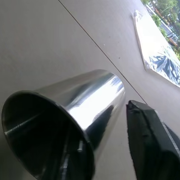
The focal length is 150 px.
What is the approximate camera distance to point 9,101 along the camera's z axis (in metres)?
0.075

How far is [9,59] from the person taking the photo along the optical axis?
11.9 centimetres

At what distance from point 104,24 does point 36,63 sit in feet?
0.591

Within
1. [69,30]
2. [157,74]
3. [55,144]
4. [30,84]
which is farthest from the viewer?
[157,74]

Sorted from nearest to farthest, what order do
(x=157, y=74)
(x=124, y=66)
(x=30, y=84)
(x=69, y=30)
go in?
(x=30, y=84), (x=69, y=30), (x=124, y=66), (x=157, y=74)

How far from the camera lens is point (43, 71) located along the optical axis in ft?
0.455

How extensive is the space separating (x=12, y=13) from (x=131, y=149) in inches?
6.01

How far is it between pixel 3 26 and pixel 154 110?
0.447 feet

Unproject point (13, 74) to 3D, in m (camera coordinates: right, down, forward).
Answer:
(-0.060, -0.012, 0.117)

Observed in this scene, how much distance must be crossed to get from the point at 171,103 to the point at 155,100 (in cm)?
10.0

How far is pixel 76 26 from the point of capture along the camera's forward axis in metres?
0.204

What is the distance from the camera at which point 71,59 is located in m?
0.173

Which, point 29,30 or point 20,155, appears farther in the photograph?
point 29,30

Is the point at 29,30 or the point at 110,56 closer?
the point at 29,30

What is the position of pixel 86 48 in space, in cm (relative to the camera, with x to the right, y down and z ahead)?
(-0.5, -5.7, 20.3)

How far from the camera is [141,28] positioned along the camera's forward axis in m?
0.397

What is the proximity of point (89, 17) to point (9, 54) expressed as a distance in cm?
15.9

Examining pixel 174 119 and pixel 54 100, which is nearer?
pixel 54 100

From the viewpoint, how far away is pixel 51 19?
0.173 meters

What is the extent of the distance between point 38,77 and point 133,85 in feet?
0.593

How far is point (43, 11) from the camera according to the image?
16.8 cm

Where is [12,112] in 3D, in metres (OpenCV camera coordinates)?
(-0.041, 0.012, 0.077)

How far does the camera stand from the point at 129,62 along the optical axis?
0.286 metres
